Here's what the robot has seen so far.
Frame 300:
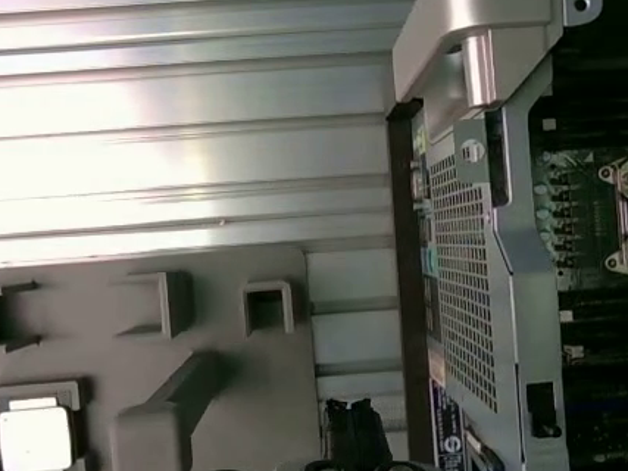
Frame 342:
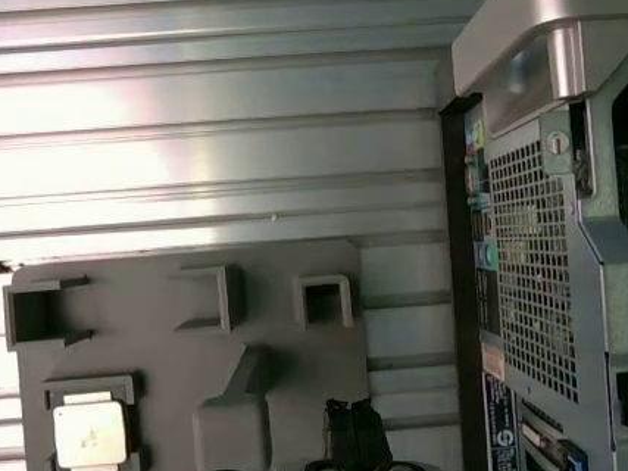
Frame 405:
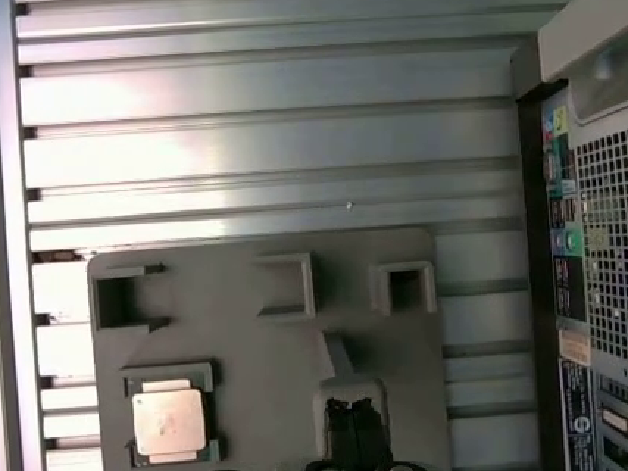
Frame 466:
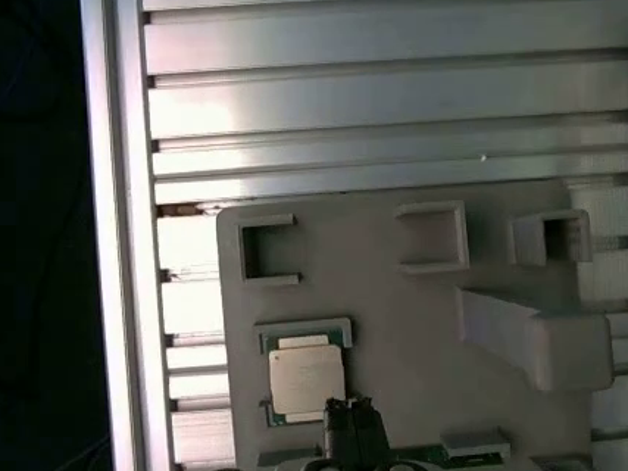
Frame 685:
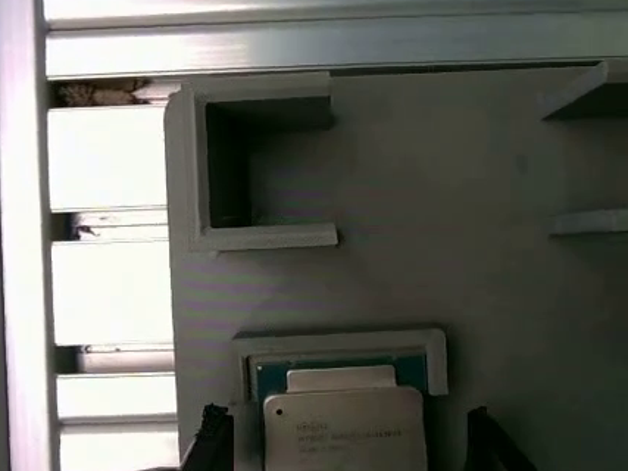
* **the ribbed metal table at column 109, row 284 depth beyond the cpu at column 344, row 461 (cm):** 2.3
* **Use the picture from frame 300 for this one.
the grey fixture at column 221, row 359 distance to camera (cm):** 36.9
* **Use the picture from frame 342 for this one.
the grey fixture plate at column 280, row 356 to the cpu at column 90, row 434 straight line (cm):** 12.3
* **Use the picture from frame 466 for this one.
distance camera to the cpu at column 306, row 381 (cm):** 33.7
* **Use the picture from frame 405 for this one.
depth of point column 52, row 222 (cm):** 37.4
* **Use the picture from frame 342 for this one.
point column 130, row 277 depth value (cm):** 36.7
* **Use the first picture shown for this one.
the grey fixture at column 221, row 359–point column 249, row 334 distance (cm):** 4.7
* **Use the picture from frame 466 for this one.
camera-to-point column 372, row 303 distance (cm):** 35.3
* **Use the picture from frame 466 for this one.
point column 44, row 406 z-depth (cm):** 118.0
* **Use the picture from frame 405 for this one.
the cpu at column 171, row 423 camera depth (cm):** 35.0
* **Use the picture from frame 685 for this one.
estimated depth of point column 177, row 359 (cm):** 16.6
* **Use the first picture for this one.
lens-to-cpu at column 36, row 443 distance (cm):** 35.0
